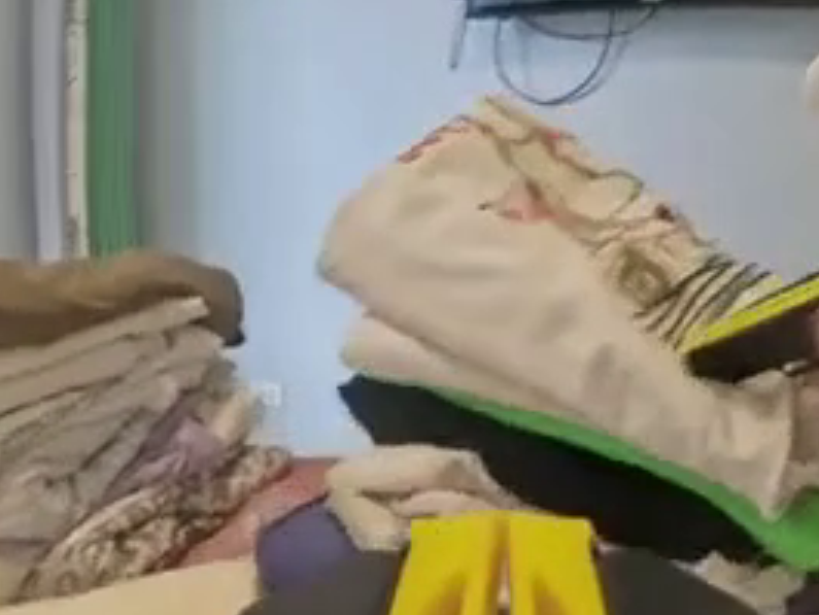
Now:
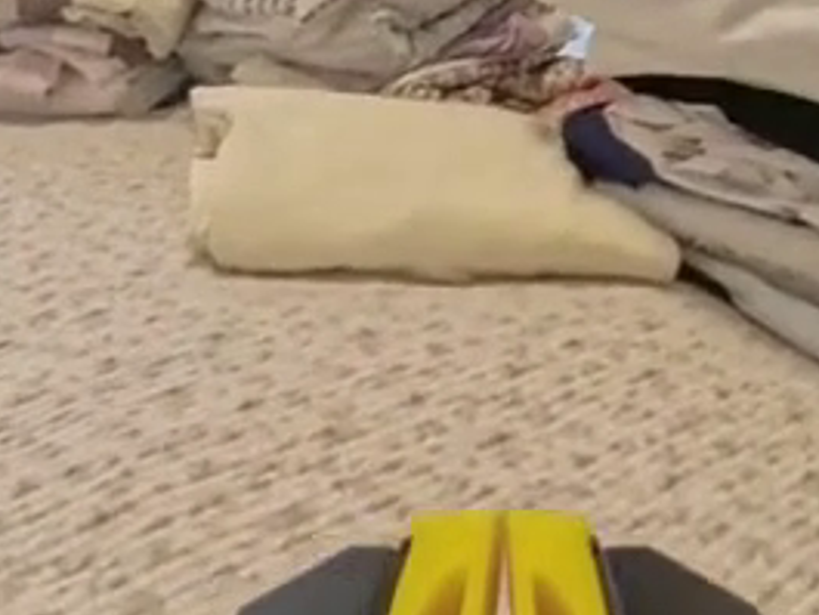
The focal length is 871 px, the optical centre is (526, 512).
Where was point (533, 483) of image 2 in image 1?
out of view
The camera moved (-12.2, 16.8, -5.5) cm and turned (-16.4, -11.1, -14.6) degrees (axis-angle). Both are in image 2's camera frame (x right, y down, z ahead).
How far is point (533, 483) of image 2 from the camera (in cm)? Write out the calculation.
Same point in image 1: out of view, so can't triangulate
Estimated depth ≈ 46.5 cm
